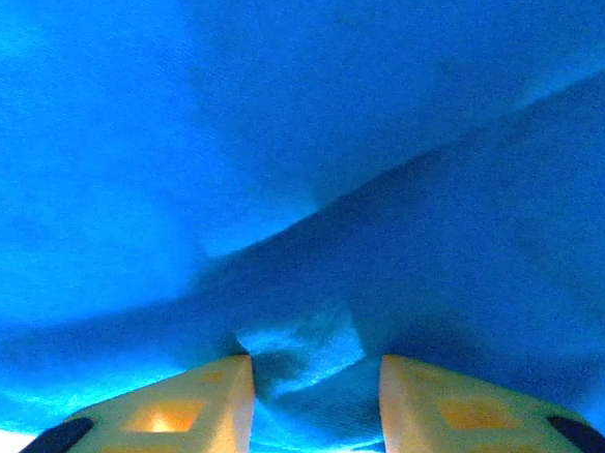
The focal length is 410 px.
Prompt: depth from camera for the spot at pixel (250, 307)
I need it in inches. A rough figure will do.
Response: It's roughly 4in from the lens.

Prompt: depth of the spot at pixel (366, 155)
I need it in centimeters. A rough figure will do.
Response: Roughly 8cm.

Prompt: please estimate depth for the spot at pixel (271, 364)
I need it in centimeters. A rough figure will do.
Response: Roughly 9cm.

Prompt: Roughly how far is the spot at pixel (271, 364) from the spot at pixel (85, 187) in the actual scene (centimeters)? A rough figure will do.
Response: Just about 6cm.

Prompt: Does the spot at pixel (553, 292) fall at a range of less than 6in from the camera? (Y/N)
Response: Y.

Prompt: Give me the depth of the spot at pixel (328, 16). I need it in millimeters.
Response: I'd say 68mm.

